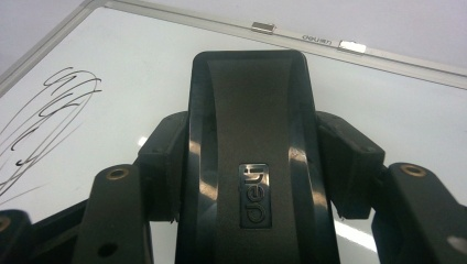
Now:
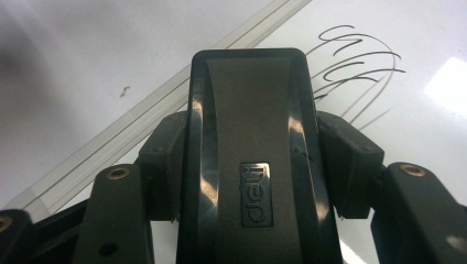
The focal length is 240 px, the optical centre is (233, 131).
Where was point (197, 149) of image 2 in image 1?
moved
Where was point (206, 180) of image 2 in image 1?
moved
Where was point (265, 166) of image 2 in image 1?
moved
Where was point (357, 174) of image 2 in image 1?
on the gripper
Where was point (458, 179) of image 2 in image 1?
[126, 156]
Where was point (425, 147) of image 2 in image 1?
[109, 141]
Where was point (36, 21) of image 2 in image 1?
out of view
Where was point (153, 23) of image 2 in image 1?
out of view
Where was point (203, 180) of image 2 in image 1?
moved
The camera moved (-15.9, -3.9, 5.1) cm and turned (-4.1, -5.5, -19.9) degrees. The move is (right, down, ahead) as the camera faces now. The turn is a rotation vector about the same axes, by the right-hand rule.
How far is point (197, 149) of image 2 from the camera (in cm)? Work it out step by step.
Same point in image 1: it moved, so can't triangulate
Depth ≈ 7.8 cm
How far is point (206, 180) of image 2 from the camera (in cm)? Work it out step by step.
Same point in image 1: it moved, so can't triangulate
Depth ≈ 7.4 cm
